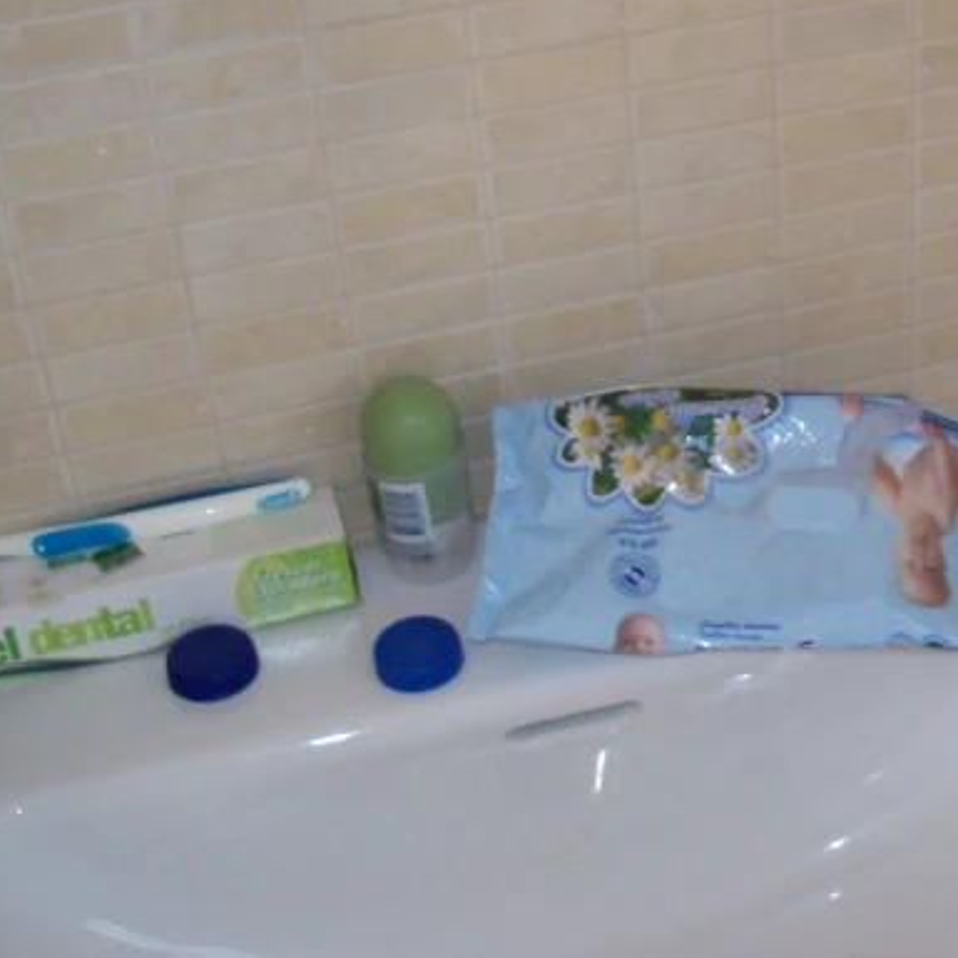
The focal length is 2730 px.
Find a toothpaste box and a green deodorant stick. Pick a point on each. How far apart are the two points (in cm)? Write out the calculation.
Toothpaste box: pixel (123, 595), depth ≈ 108.2 cm
Green deodorant stick: pixel (419, 479), depth ≈ 110.5 cm
Offset in the image plane ≈ 12.3 cm
Depth offset = 110.5 − 108.2 = 2.3 cm
Distance = √(offset in the image plane² + depth offset²) = √(12.3² + 2.3²) = 12.5 cm
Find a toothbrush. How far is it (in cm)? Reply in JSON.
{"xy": [100, 531], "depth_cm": 109.4}
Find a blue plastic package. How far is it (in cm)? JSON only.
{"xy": [762, 528], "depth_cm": 112.6}
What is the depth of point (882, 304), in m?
1.202
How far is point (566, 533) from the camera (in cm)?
112.6
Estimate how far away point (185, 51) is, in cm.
104.9
